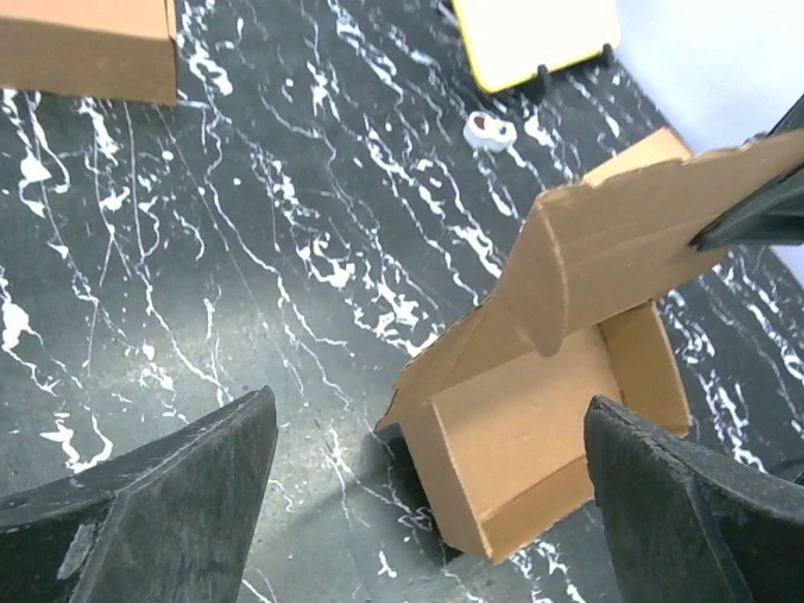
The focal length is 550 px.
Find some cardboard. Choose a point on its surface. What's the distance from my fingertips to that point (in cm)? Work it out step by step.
Where the fingertips would meet: pixel (427, 408), depth ≈ 14.9 cm
Cardboard: pixel (489, 405), depth ≈ 36.4 cm
Forward = object depth − fingertip depth = 36.4 − 14.9 = 21.5 cm
Right of the fingertips ≈ 3.9 cm
Down from the fingertips ≈ 2.5 cm
Straight-line distance = √(forward² + right² + down²) = √(21.5² + 3.9² + 2.5²) = 22.0 cm
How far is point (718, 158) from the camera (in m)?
0.21
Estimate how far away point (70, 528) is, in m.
0.07
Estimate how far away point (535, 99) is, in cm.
59.6
